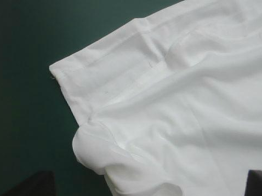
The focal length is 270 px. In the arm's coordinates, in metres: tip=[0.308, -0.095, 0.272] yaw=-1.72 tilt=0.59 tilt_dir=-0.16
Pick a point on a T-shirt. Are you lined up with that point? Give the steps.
T-shirt: pixel (223, 98)
Where the gripper would land: (151, 184)
Error right in the picture ≈ 0.092 m
Error up in the picture ≈ 0.100 m
Picture right, in the arm's axes = (cos(yaw), sin(yaw)) = (cos(-1.72), sin(-1.72)) = (-0.149, -0.989)
Picture up, in the arm's axes = (-sin(yaw), cos(yaw)) = (0.989, -0.149)
Move = error right × picture right + error up × picture up = 0.092 × (-0.149, -0.989) + 0.100 × (0.989, -0.149) = (0.085, -0.106) m
Target = tip + move = (0.308, -0.095) + (0.085, -0.106) = (0.393, -0.201) m
Distance to move = √(0.085² + (-0.106)²) = 0.136 m
Lined up (within 0.02 m)? 0.136 ≥ 0.02, so no
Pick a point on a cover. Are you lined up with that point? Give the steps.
Cover: pixel (135, 98)
Where the gripper would land: (151, 184)
Error right in the picture ≈ -0.016 m
Error up in the picture ≈ 0.104 m
Picture right, in the arm's axes = (cos(yaw), sin(yaw)) = (cos(-1.72), sin(-1.72)) = (-0.149, -0.989)
Picture up, in the arm's axes = (-sin(yaw), cos(yaw)) = (0.989, -0.149)
Move = error right × picture right + error up × picture up = -0.016 × (-0.149, -0.989) + 0.104 × (0.989, -0.149) = (0.105, 0.000) m
Target = tip + move = (0.308, -0.095) + (0.105, 0.000) = (0.413, -0.095) m
Distance to move = √(0.105² + 0.000²) = 0.105 m
Lined up (within 0.02 m)? 0.105 ≥ 0.02, so no
